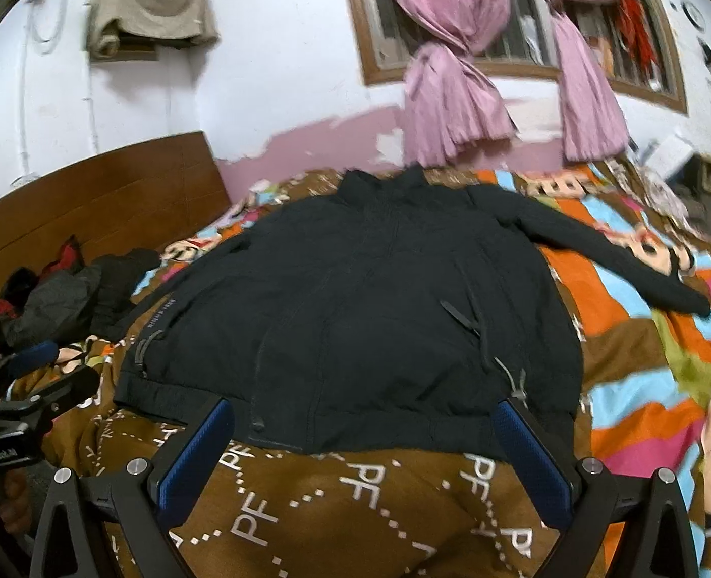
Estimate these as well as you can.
### Tell me how far into the scene point <249, 540> sits, measured from the camera. Answer in centimetres.
13.0 cm.

### From the camera, how far is point <438, 233> (centimetres)?
44.6 cm.

### Distance of point <506, 229> from the lens (centimetres)?
44.5 cm.

